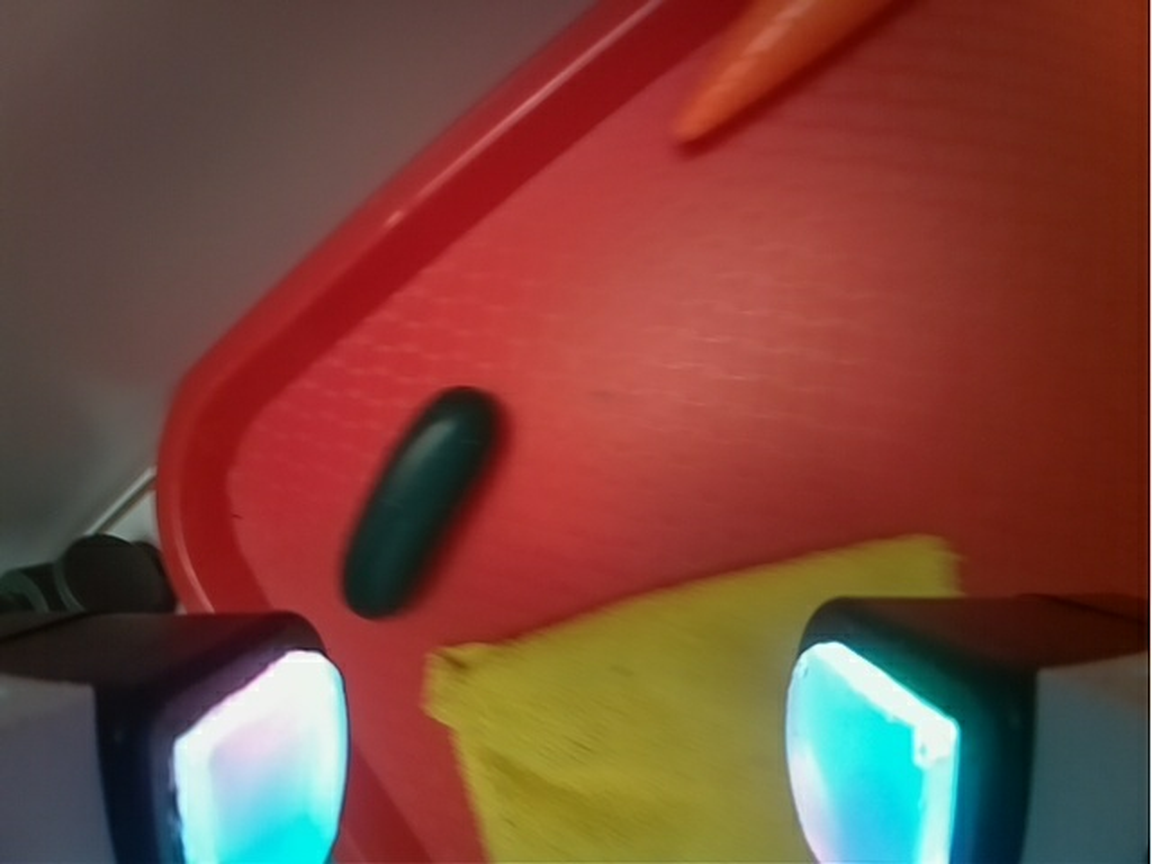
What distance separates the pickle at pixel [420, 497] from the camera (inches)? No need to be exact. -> 7 inches.
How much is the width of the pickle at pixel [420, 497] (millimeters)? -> 27 millimeters.
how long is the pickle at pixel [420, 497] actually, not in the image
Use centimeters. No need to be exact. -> 8 centimeters.
